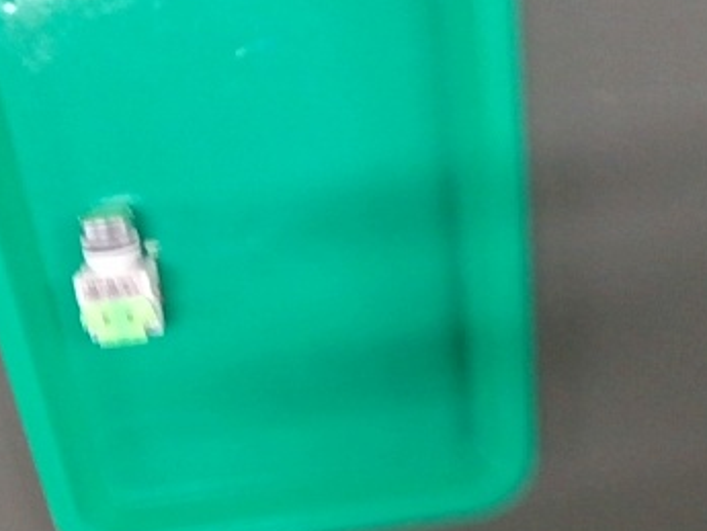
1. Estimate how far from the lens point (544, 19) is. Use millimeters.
397
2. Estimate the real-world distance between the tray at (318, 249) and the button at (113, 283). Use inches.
4.2
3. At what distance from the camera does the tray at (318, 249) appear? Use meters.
0.415
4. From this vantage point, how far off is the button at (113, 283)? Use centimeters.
37.5
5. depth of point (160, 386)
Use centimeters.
42.6
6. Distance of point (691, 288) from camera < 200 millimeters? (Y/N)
N
